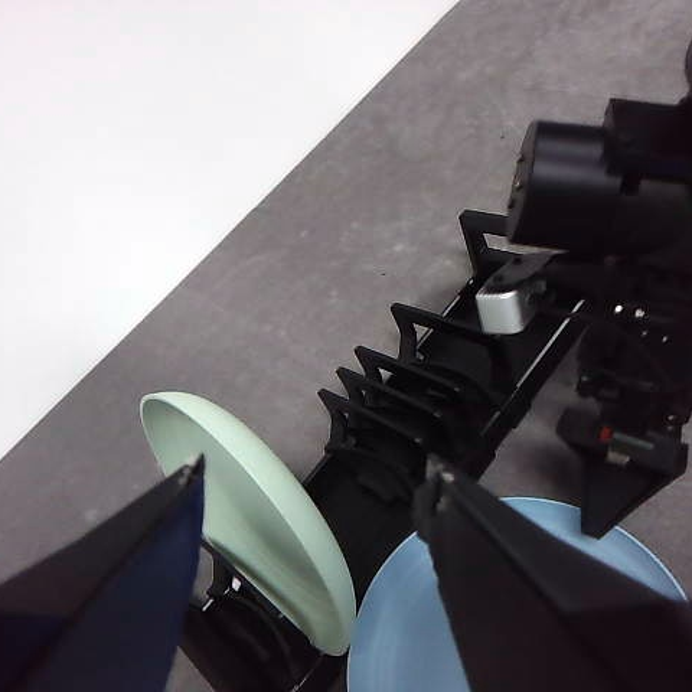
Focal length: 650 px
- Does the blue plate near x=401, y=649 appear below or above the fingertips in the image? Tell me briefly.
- The blue plate near x=401, y=649 appears below the fingertips in the image.
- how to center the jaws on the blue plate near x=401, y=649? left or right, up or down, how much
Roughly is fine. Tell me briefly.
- Move 0.06 m right and 0.26 m down.
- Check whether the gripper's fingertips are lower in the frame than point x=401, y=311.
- Yes.
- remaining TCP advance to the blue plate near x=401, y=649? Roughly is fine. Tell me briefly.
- 0.22 m ahead.
